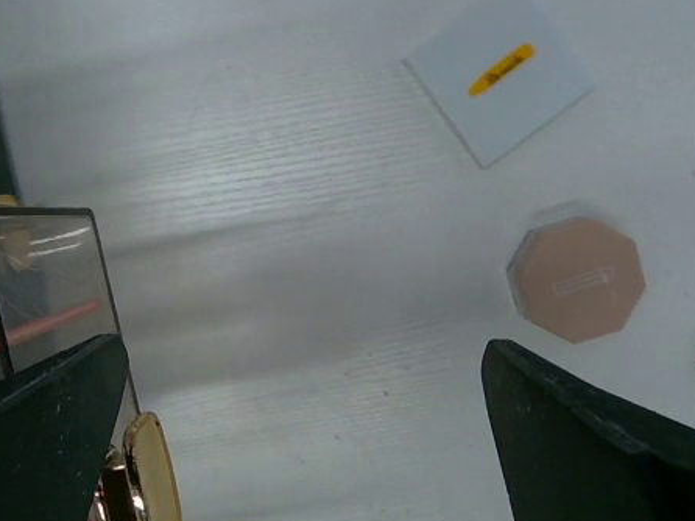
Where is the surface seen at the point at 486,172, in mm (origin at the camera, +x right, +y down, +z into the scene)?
(78, -49, 348)

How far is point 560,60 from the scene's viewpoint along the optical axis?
0.336 meters

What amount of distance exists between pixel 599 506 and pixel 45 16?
0.365 m

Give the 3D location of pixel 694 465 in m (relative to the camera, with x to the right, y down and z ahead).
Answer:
(0.041, 0.024, 0.072)

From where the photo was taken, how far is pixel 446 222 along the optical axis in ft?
1.149

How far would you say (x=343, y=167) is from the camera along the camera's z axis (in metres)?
0.347

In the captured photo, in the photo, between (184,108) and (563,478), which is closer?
(563,478)

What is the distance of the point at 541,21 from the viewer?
0.334m

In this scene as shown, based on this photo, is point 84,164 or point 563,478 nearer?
point 563,478

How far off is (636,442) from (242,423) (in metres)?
0.303

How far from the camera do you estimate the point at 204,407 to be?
358 mm

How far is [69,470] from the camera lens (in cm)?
11.6

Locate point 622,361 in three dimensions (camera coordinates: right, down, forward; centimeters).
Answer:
(16.1, 5.9, 35.9)

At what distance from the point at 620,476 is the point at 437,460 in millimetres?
297

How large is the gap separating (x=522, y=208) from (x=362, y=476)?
184 mm

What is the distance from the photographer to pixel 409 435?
362 mm

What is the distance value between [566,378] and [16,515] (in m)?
0.099

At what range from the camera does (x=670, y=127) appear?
1.138 feet

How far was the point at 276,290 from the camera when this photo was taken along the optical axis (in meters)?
0.353

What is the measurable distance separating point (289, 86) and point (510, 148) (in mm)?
127

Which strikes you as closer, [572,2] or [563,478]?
[563,478]
